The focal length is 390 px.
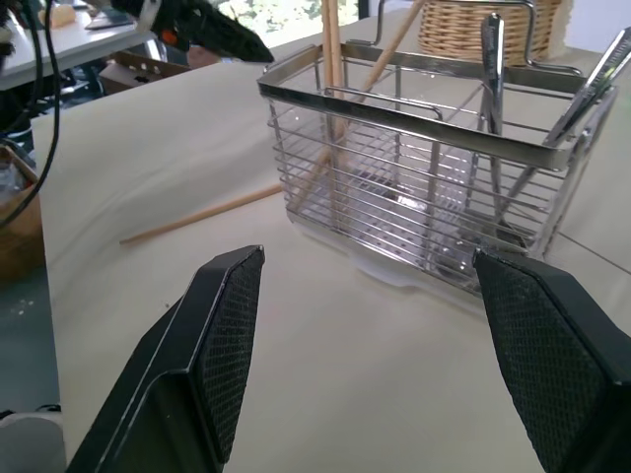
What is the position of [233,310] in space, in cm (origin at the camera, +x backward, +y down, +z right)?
(-7.4, 1.4, -1.5)

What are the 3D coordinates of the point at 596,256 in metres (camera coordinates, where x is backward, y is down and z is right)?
(-0.292, 0.016, 0.217)

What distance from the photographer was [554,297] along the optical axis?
0.07 m

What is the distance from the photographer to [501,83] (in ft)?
0.77

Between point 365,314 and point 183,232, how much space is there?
0.20 meters

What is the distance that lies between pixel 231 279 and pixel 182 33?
0.33 metres

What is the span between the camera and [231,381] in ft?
0.23

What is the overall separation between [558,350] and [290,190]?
11.23 inches

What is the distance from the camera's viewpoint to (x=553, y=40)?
57.6 cm

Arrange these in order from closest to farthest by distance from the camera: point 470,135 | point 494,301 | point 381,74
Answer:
point 494,301 < point 470,135 < point 381,74

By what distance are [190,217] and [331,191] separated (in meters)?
0.16

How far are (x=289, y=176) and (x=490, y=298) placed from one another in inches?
9.89

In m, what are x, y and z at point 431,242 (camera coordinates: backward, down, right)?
(-0.274, 0.005, 0.085)

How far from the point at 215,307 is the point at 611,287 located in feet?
1.01

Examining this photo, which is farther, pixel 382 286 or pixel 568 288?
pixel 382 286

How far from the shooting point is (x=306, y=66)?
293mm

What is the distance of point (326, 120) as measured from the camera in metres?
0.25

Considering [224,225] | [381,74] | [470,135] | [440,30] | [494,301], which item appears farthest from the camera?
[440,30]

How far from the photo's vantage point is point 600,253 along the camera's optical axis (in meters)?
0.29

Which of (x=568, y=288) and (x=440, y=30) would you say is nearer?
(x=568, y=288)

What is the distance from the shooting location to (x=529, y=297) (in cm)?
7.4

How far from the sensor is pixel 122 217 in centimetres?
39.9

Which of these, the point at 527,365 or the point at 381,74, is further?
the point at 381,74
